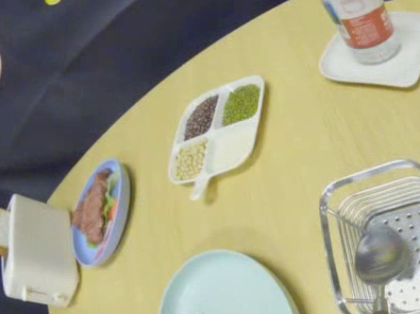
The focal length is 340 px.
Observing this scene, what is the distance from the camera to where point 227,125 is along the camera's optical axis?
1.497ft

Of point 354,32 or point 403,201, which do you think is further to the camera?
point 354,32

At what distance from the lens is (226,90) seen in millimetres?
510

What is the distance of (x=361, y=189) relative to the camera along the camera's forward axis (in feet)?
0.958

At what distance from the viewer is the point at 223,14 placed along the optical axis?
2.466 ft

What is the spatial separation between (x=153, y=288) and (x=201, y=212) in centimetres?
14.0

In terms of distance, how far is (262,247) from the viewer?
34.0cm

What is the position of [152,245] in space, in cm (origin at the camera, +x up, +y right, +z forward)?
(-13.5, -9.2, 48.2)

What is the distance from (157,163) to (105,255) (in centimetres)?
18.8

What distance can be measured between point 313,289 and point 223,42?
566 millimetres

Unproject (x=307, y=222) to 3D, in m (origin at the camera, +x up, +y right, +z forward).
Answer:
(-0.073, 0.094, 0.317)

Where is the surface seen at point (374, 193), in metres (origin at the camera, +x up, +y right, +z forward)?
(-0.034, 0.136, 0.258)

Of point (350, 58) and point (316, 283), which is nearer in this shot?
point (316, 283)

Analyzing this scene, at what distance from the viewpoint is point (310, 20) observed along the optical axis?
51.5 cm

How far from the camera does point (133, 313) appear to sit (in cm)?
45.8

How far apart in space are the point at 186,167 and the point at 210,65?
0.267 meters

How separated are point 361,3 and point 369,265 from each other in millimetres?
280

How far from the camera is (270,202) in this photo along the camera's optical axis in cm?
36.1

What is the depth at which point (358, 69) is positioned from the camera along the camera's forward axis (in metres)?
0.371

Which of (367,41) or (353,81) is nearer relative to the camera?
(367,41)

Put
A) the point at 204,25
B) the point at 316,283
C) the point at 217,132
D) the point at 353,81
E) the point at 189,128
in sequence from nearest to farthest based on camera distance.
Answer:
the point at 316,283
the point at 353,81
the point at 217,132
the point at 189,128
the point at 204,25

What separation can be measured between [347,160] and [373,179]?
0.126 ft

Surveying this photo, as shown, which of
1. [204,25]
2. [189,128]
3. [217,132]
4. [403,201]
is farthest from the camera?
[204,25]
